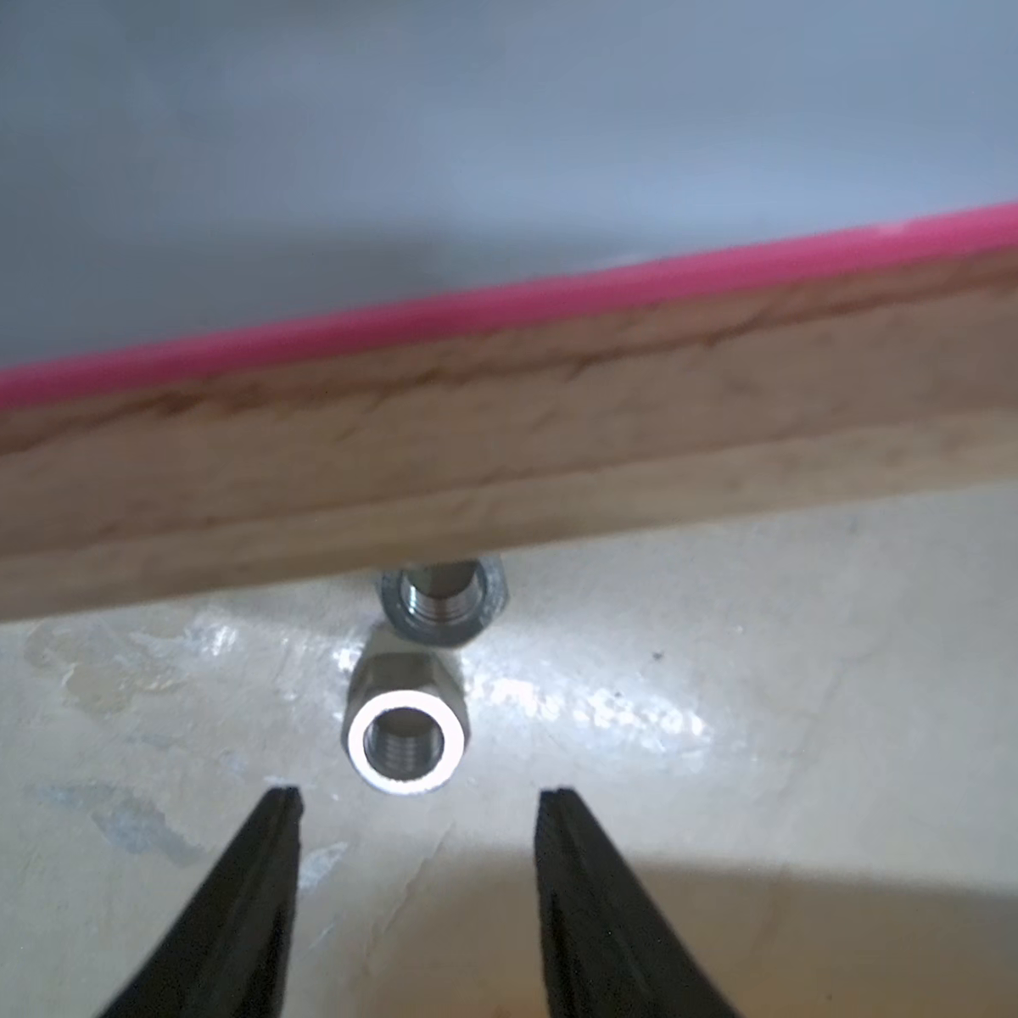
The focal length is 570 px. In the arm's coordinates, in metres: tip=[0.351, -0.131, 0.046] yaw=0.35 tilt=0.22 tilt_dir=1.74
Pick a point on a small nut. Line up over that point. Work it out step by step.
Small nut: at (443, 602)
Where the gripper would land: (423, 721)
Gap right in the picture ≈ 0.005 m
Gap up in the picture ≈ 0.025 m
Picture right, in the arm's axes = (cos(yaw), sin(yaw)) = (cos(0.35), sin(0.35)) = (0.939, 0.343)
Picture up, in the arm's axes = (-sin(yaw), cos(yaw)) = (-0.343, 0.939)
Move = gap right · picture right + gap up · picture up = 0.005 · (0.939, 0.343) + 0.025 · (-0.343, 0.939) = (-0.004, 0.025) m
Goal = tip + move = (0.351, -0.131) + (-0.004, 0.025) = (0.347, -0.106) m
Distance to move = √((-0.004)² + 0.025²) = 0.025 m
Already lined up (within 0.02 m)? 0.025 ≥ 0.02, so no
